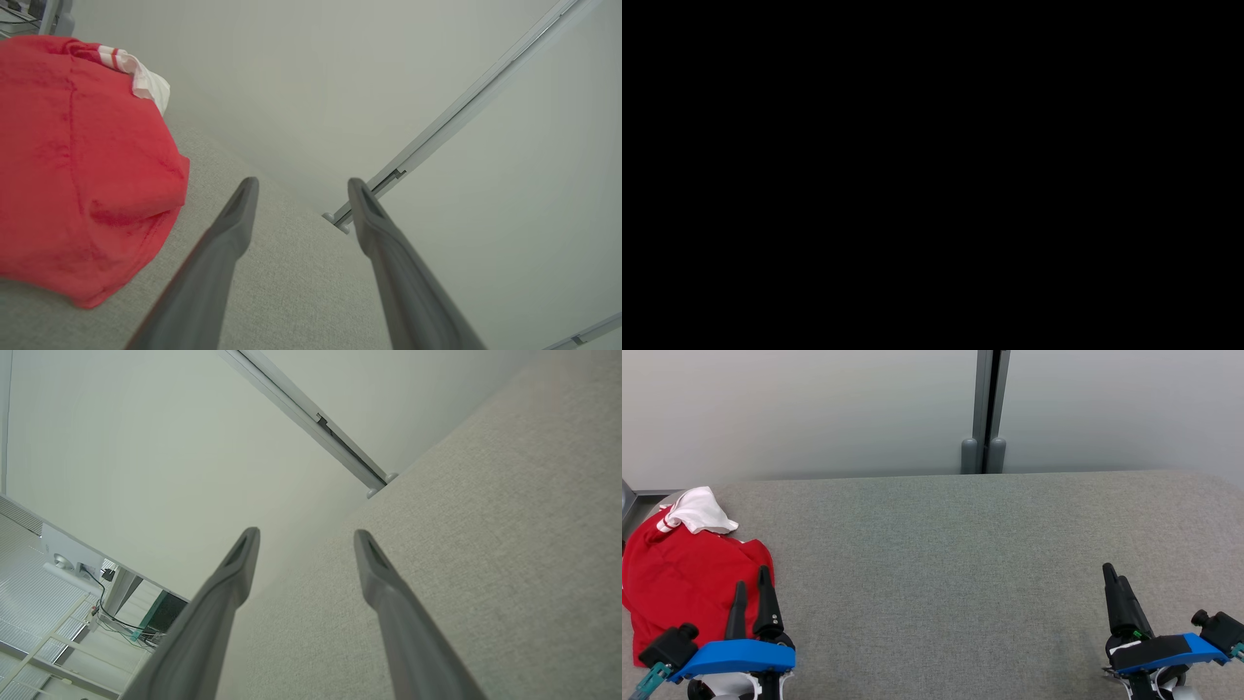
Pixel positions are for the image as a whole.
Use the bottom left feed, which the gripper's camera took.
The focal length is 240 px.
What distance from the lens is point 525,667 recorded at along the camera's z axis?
128mm

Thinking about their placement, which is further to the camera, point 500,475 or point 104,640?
point 104,640

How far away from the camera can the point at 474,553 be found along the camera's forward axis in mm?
191

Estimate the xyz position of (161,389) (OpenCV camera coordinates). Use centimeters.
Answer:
(-38.5, -34.7, 60.1)

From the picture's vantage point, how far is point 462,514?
225 millimetres

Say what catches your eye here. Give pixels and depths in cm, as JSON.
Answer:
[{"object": "white stand", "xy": [63, 558], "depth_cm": 142.9}]

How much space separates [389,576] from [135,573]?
1.291 meters

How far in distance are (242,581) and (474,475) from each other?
262mm

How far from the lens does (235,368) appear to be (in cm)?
56.1

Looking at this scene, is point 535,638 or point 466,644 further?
point 466,644

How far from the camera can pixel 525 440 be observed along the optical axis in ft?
0.720

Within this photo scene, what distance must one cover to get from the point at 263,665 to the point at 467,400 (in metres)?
0.684

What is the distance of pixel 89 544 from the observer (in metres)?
0.976

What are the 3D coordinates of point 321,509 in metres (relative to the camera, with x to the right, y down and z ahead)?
(0.036, -0.044, 0.757)

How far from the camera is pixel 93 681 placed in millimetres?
2315

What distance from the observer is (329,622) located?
278 mm

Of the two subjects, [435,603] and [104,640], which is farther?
[104,640]

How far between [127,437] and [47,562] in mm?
1486
